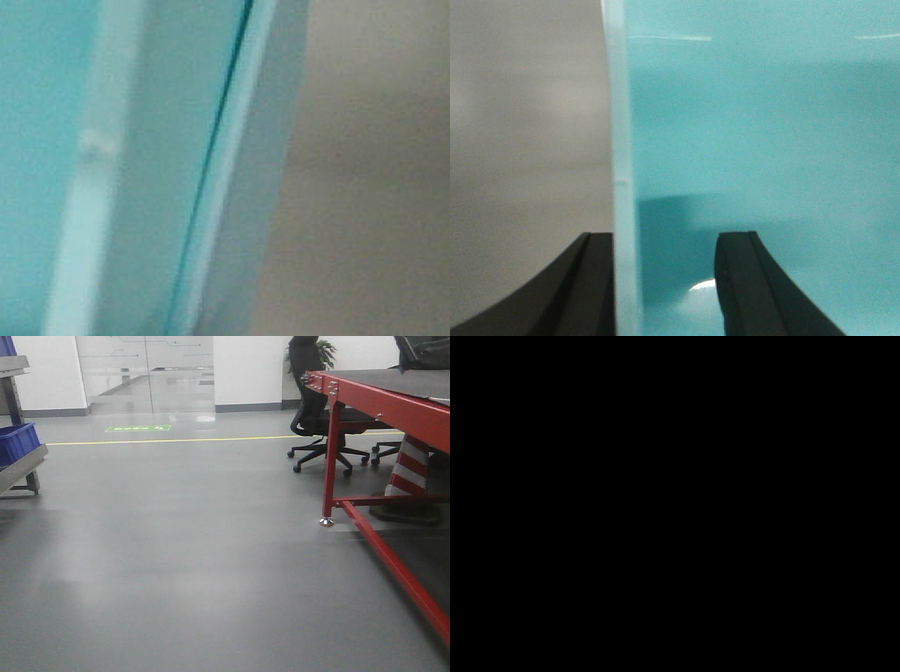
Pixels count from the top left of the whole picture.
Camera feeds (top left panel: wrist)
Q1. The surface at <262, 159> is less than 38 centimetres from camera, true?
A1. Yep.

Q2. Give me the depth of the surface at <2, 272>.
A2. Looks like 18.4 centimetres.

Q3. In the actual world, the surface at <42, 101> is how far from the surface at <23, 173>?
A3. Roughly 1.8 centimetres.

Q4. From where the camera stands, is the surface at <50, 162> or the surface at <126, 325> closer?
A4. The surface at <126, 325> is in front.

Q5. Does the camera see the surface at <256, 88> at a greater distance than the surface at <42, 101>?
A5. Nope.

Q6. i need the depth for the surface at <23, 173>
A6. Maybe 18.5 centimetres.

Q7. The surface at <126, 325> is how far from the surface at <2, 272>?
A7. Around 11.2 centimetres.

Q8. Determine the distance from the surface at <262, 159> to the surface at <50, 162>.
A8. Best guess: 5.4 centimetres.

